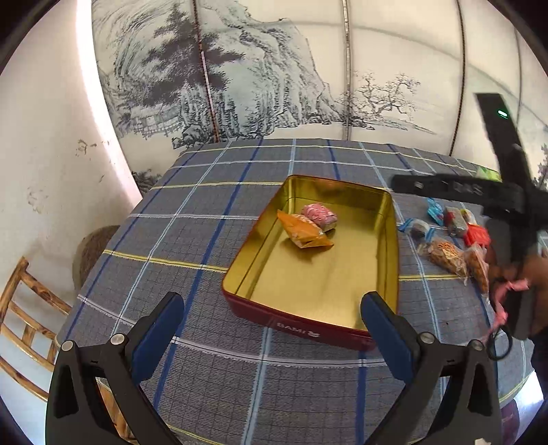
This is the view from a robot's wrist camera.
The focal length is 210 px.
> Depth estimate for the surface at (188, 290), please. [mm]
258mm.
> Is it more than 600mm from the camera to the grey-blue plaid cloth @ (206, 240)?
no
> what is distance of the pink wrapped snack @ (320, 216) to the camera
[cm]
It's 30.3cm away.
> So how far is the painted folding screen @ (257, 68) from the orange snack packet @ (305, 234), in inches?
Roughly 25.0in in a straight line.
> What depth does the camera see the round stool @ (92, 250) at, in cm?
About 67.2cm.
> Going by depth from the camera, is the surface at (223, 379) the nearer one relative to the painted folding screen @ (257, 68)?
yes
